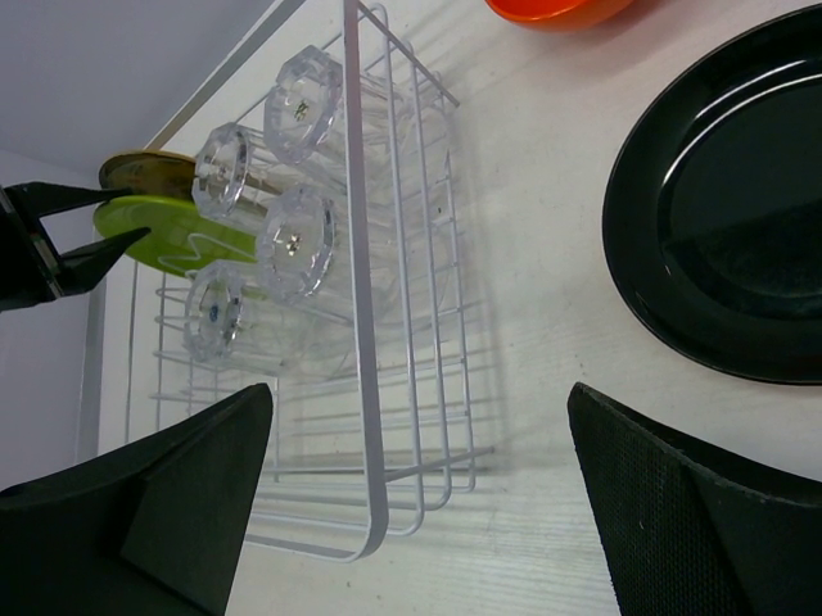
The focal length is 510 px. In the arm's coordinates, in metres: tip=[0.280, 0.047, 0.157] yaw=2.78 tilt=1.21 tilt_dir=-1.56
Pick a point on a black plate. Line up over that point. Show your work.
Black plate: pixel (712, 218)
Spot straight below the gripper: (617, 390)
Offset right in the image ≈ 0.052 m
Offset up in the image ≈ 0.075 m
Image right, in the arm's axes = (cos(yaw), sin(yaw)) = (cos(2.78), sin(2.78)) = (-0.935, 0.354)
Image up, in the arm's axes = (-sin(yaw), cos(yaw)) = (-0.354, -0.935)
Move = offset right · image right + offset up · image up = 0.052 · (-0.935, 0.354) + 0.075 · (-0.354, -0.935) = (-0.075, -0.052) m
Goal = tip + move = (0.280, 0.047) + (-0.075, -0.052) = (0.205, -0.005) m
Length of the move = √((-0.075)² + (-0.052)²) = 0.091 m
Already lined up (within 0.02 m)? 0.091 ≥ 0.02, so no
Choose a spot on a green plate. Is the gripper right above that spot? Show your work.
Green plate: pixel (184, 243)
Spot straight below the gripper: (617, 390)
Offset right in the image ≈ -0.326 m
Offset up in the image ≈ 0.130 m
Image right, in the arm's axes = (cos(yaw), sin(yaw)) = (cos(2.78), sin(2.78)) = (-0.935, 0.354)
Image up, in the arm's axes = (-sin(yaw), cos(yaw)) = (-0.354, -0.935)
Move = offset right · image right + offset up · image up = -0.326 · (-0.935, 0.354) + 0.130 · (-0.354, -0.935) = (0.259, -0.237) m
Goal = tip + move = (0.280, 0.047) + (0.259, -0.237) = (0.539, -0.190) m
Length of the move = √(0.259² + (-0.237)²) = 0.351 m
Lined up (within 0.02 m)? 0.351 ≥ 0.02, so no
